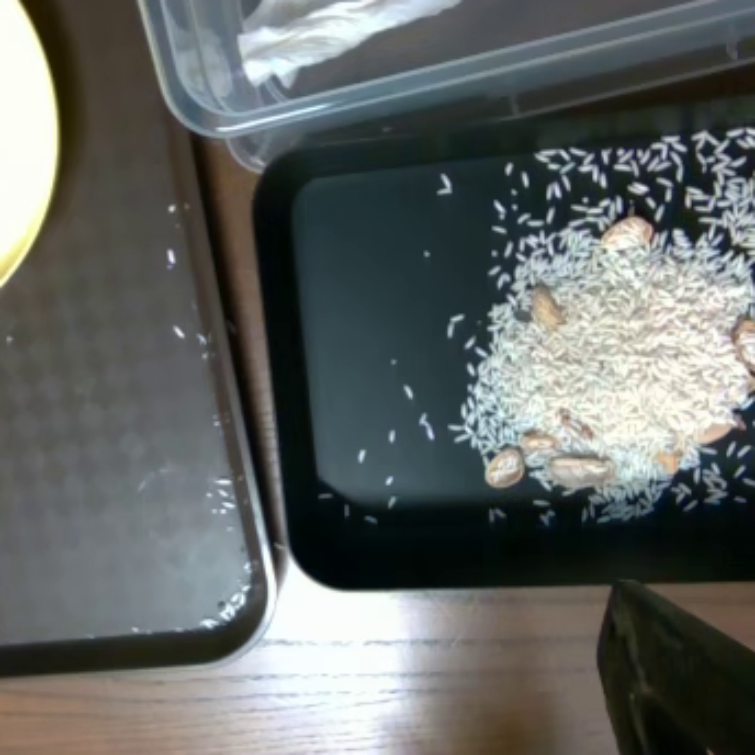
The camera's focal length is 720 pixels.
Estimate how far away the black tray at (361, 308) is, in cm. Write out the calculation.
Actual size ≈ 19.9 cm
Opposite edges: (619, 115), (669, 579)
Apparent size = sqrt((669 - 619)^2 + (579 - 115)^2) = 467 px
Distance = focal length * actual size / apparent size = 720 * 19.9 / 467 = 30.7 cm
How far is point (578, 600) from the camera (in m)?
0.336
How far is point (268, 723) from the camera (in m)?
0.376
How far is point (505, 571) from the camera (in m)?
0.319
